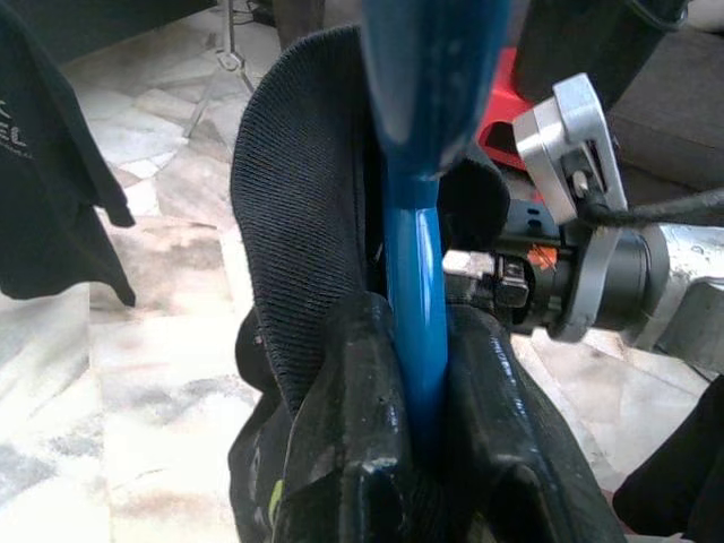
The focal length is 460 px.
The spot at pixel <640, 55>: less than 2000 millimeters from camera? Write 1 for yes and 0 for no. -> 1
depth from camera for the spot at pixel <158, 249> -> That's 1170 millimeters.
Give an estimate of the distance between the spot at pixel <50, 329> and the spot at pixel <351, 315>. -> ~1153 millimeters
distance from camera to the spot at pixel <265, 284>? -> About 94 millimeters.
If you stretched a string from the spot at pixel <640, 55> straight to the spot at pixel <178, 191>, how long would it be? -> 1165 millimeters
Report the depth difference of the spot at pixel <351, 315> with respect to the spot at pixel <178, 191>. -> Looks like -1229 millimeters.
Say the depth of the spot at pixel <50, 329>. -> I'd estimate 1002 millimeters.
